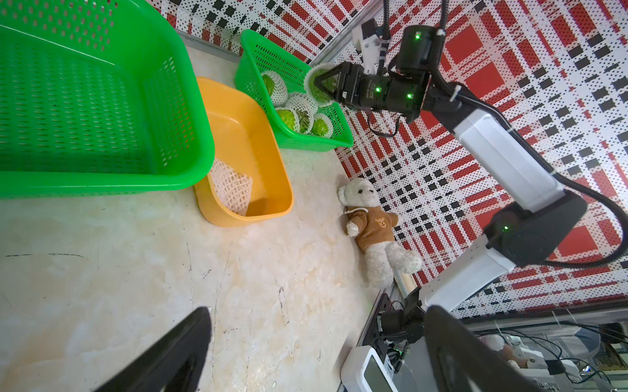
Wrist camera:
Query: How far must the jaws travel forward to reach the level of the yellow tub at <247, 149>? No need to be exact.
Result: 39 cm
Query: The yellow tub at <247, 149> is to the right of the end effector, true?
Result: no
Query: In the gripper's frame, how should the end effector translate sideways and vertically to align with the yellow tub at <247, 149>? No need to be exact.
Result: left by 15 cm / down by 4 cm
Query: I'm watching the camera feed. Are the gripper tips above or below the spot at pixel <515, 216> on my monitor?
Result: below
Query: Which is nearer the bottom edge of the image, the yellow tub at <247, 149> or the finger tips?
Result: the finger tips
